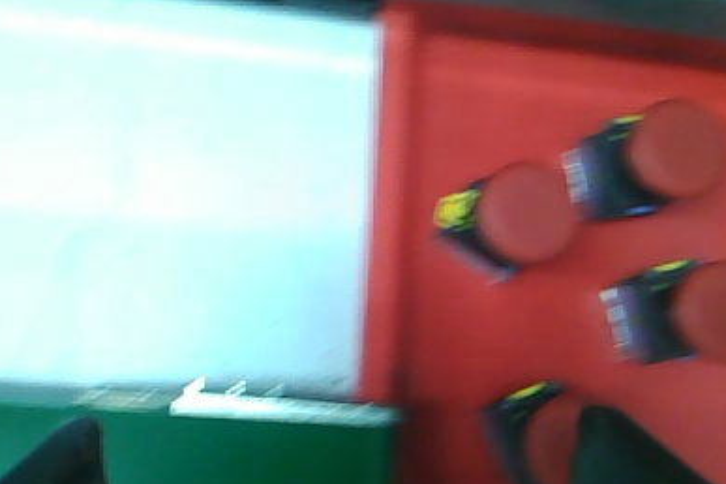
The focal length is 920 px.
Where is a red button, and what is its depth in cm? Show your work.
Position in the image: (678, 149)
Edges: (641, 121), (719, 179)
Apparent span = √((719 − 641)² + (179 − 121)²) = 97 px
True span ≈ 3.6 cm
Distance = focal length × true span / apparent span = 920 × 3.6 / 97 = 34.1 cm
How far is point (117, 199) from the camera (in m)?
0.39
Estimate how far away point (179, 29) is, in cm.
40.5
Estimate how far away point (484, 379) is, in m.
0.40
